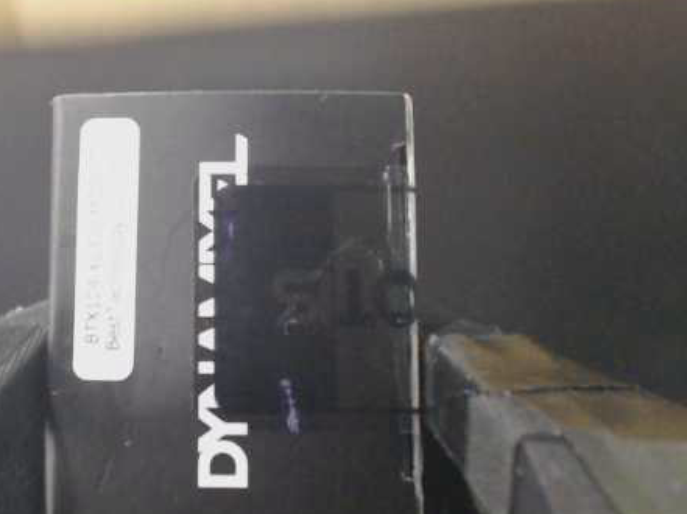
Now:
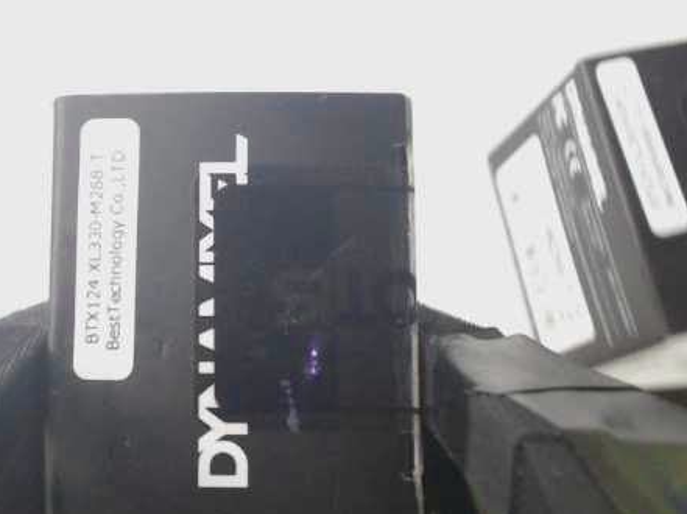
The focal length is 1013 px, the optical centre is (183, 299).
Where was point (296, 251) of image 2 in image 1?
moved
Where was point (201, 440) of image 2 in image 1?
moved
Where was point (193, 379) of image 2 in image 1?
moved
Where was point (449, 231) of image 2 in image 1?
out of view
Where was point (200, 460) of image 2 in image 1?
moved
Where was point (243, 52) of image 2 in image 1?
out of view
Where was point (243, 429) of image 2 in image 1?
moved
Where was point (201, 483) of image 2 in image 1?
moved
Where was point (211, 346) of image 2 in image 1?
moved
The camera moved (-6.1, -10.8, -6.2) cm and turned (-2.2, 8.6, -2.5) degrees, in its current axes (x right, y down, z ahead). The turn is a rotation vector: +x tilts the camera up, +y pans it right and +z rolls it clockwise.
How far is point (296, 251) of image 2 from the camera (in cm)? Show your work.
In image 1: it moved, so can't triangulate
Depth by eye ≈ 12.8 cm
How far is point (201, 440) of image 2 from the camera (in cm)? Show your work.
In image 1: it moved, so can't triangulate
Depth by eye ≈ 12.4 cm
